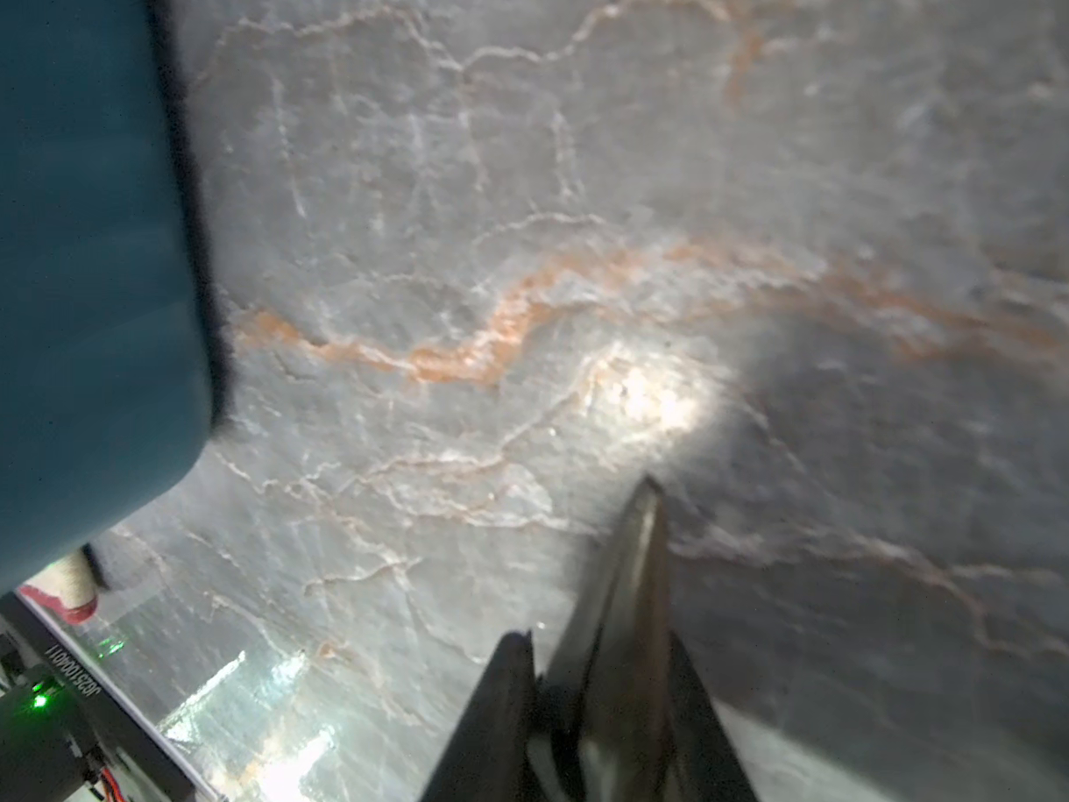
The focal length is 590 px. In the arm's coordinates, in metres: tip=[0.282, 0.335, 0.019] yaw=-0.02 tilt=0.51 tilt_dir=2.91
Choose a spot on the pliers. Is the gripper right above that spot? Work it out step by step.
Pliers: pixel (592, 750)
Where the gripper would land: (585, 672)
Offset right in the image ≈ 0.008 m
Offset up in the image ≈ 0.005 m (as if seen from straight overhead; perspective puts the point's pixel below the landing spot)
Image right, in the arm's axes = (cos(yaw), sin(yaw)) = (cos(-0.02), sin(-0.02)) = (1.000, -0.020)
Image up, in the arm's axes = (-sin(yaw), cos(yaw)) = (0.020, 1.000)
Move = offset right · image right + offset up · image up = 0.008 · (1.000, -0.020) + 0.005 · (0.020, 1.000) = (0.008, 0.005) m
Goal = tip + move = (0.282, 0.335) + (0.008, 0.005) = (0.290, 0.340) m
Length of the move = √(0.008² + 0.005²) = 0.009 m
Lined up (within 0.02 m)? 0.009 < 0.02, so yes
